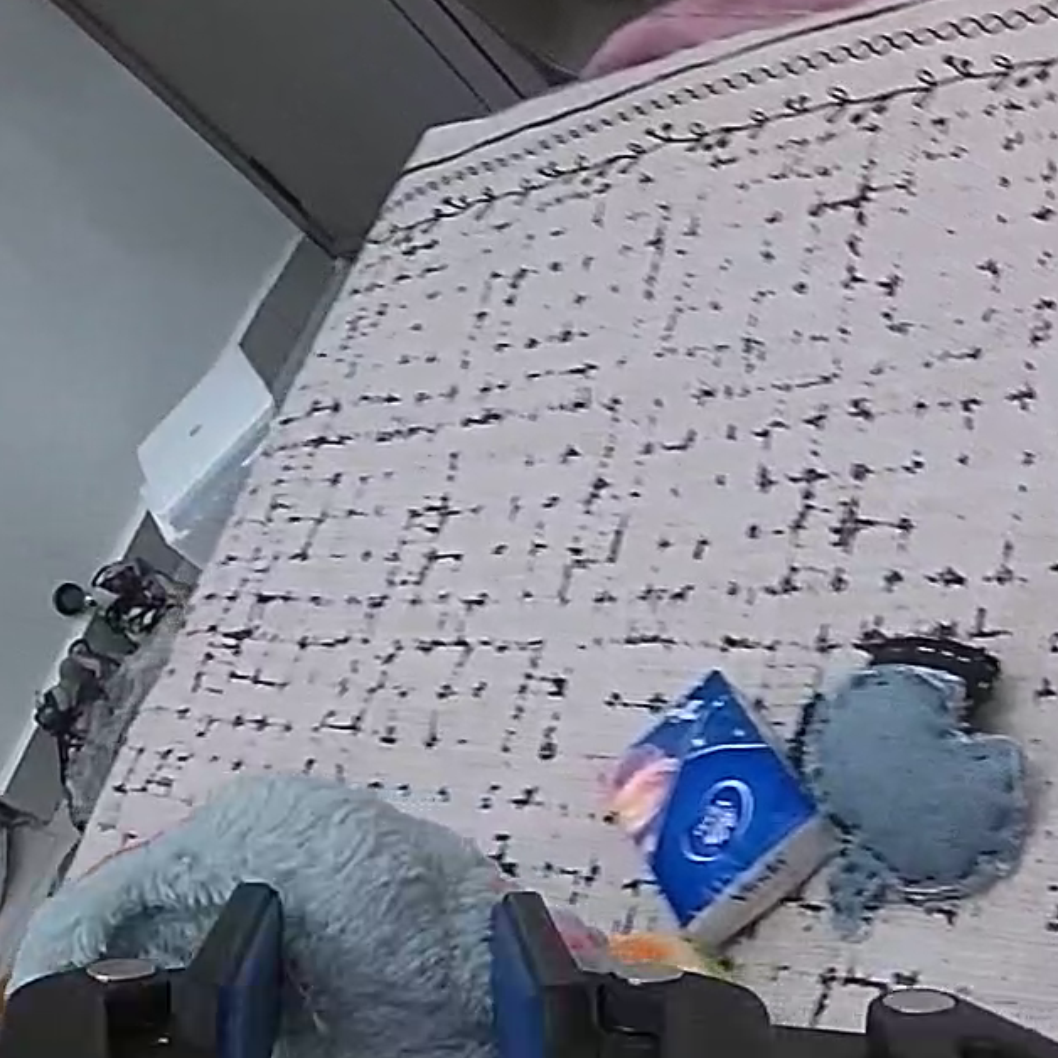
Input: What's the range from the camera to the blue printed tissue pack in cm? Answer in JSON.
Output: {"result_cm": 34.7}
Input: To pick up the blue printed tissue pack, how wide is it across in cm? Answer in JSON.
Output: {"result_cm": 4.8}
